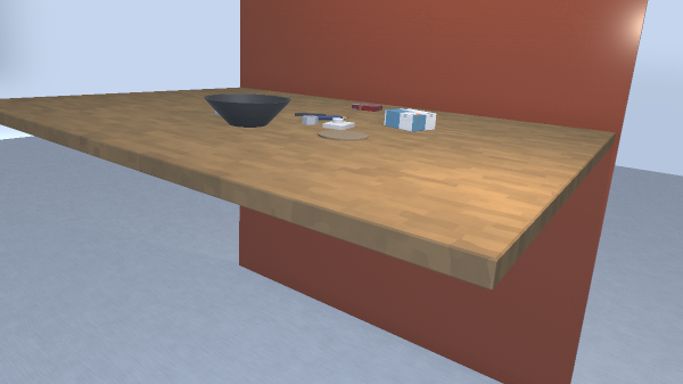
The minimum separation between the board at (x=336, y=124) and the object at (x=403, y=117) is 0.083 metres.
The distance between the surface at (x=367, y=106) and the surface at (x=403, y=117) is 0.318 metres.
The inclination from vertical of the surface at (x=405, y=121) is 0°.
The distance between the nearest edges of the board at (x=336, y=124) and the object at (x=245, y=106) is 0.086 metres.
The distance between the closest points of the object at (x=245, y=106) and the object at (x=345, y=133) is 0.098 metres.
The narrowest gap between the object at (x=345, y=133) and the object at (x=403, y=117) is 0.130 metres.
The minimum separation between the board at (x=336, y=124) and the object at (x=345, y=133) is 0.022 metres.
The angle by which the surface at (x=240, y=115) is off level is 47°.
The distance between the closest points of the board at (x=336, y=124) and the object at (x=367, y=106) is 0.294 metres.
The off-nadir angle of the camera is 73°.
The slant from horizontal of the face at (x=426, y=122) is 90°.
